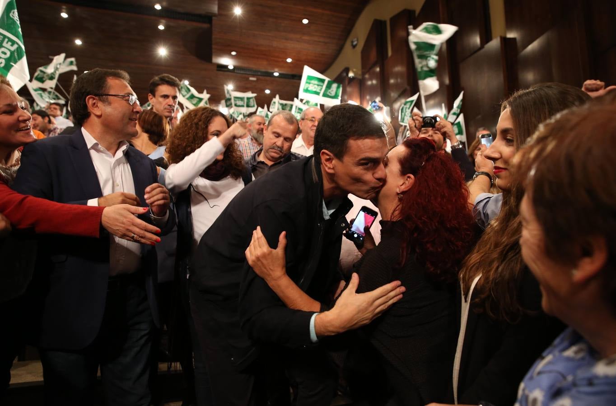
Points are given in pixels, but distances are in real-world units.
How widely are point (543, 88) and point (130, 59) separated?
1113cm

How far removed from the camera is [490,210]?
4.68ft

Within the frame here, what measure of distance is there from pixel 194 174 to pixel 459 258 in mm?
1465

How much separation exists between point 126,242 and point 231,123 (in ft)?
4.11

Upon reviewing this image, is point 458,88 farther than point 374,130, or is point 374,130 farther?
point 458,88

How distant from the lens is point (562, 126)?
57 cm

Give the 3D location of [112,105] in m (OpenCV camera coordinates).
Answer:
(-0.93, -0.46, 1.89)

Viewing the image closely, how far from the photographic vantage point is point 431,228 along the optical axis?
1.33m

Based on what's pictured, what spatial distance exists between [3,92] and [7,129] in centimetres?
16

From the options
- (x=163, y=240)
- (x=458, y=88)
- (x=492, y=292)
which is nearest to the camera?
(x=492, y=292)

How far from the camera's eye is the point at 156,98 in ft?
11.2

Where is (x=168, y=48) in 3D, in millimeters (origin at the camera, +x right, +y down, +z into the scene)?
(-3527, -3891, 10016)

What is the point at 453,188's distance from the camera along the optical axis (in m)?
1.44

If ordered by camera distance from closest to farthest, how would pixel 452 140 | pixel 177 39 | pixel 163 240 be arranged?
pixel 163 240 → pixel 452 140 → pixel 177 39

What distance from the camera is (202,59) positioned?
1072cm

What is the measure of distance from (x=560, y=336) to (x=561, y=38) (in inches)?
190

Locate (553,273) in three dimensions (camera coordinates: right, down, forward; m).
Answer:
(0.37, 0.11, 0.59)

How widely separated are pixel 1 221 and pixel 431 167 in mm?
1594

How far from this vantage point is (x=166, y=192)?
184 centimetres

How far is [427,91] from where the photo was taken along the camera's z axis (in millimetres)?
4215

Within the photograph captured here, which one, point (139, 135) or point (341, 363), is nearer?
point (341, 363)

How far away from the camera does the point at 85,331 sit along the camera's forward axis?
1568 millimetres
